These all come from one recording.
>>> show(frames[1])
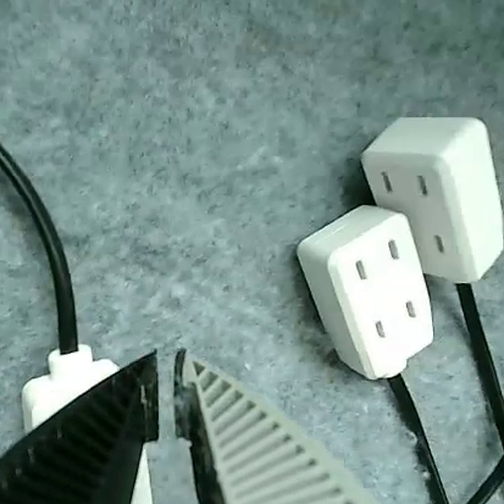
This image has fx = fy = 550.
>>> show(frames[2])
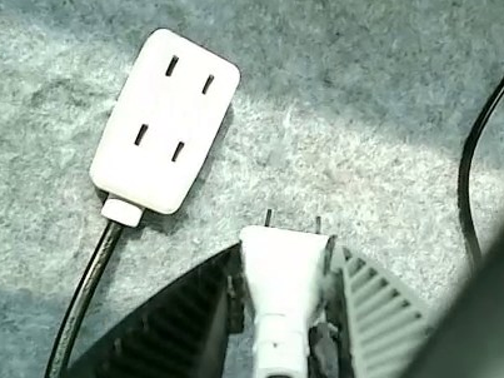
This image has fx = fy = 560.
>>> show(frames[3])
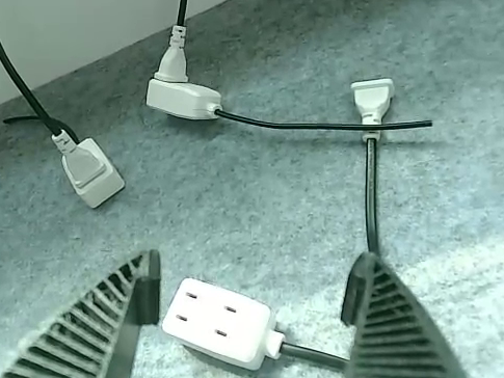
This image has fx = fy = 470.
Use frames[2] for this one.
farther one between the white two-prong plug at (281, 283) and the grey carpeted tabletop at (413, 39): the grey carpeted tabletop
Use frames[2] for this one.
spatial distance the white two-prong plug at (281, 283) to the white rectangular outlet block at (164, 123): 8.5 centimetres
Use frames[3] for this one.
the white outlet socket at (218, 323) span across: 3.1 centimetres
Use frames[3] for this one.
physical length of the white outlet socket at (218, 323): 5.5 centimetres
